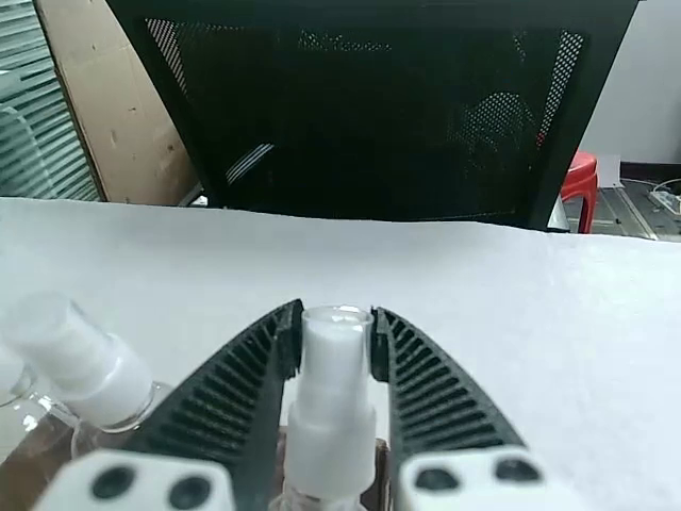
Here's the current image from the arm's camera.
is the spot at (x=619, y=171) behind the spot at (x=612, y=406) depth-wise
Yes.
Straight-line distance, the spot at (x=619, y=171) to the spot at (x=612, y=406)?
Around 216.1 centimeters.
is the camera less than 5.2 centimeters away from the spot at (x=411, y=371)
No.
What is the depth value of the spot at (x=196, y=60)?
It's 54.7 centimeters away.
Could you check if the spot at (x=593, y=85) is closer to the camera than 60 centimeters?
Yes.
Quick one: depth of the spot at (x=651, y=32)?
Estimated at 182.0 centimeters.
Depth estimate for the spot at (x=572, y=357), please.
Roughly 32.1 centimeters.
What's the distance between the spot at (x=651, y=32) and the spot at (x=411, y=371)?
Estimated: 223.5 centimeters.
